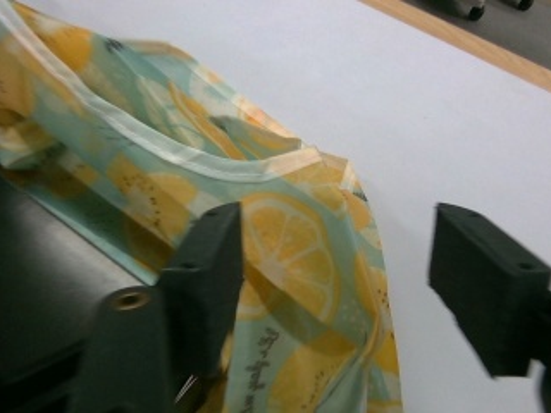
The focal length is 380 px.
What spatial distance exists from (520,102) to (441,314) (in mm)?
210

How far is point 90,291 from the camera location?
12.6cm

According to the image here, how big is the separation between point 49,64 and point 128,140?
4.4 cm

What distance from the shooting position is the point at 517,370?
7.1 cm

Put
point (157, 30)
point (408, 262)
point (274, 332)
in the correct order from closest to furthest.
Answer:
point (274, 332), point (408, 262), point (157, 30)

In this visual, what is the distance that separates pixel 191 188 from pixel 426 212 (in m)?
0.141

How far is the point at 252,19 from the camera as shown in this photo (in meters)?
0.316

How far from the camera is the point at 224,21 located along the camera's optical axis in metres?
0.311

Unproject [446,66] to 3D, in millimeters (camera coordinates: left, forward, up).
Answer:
(-147, 309, 121)

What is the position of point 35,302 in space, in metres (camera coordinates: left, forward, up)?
(0.075, 0.123, -0.030)

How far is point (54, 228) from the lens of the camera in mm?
137

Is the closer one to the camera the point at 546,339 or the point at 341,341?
the point at 546,339

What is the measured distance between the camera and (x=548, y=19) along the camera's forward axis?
5.461 feet

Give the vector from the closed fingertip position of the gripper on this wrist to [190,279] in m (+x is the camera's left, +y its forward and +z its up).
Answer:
(0.033, -0.043, -0.007)

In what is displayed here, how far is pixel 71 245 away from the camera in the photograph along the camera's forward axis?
134mm

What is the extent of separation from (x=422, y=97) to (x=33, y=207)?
0.854 ft

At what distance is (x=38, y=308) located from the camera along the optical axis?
12.2cm

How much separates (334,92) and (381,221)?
0.369ft

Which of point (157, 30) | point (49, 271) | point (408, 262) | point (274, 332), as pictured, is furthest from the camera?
point (157, 30)

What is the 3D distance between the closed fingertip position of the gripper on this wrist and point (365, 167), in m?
0.136

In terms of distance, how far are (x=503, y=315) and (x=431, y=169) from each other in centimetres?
18.9

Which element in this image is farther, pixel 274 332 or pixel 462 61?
pixel 462 61

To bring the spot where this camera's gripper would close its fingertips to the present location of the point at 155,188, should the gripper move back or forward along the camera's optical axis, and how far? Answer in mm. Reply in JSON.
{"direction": "forward", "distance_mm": 57}

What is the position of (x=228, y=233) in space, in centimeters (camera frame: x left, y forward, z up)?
(1.1, 8.6, -0.6)

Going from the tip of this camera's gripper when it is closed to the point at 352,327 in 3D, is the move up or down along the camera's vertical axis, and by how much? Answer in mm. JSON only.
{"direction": "down", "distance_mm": 42}

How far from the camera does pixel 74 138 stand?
177 millimetres

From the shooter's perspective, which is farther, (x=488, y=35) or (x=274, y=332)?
(x=488, y=35)
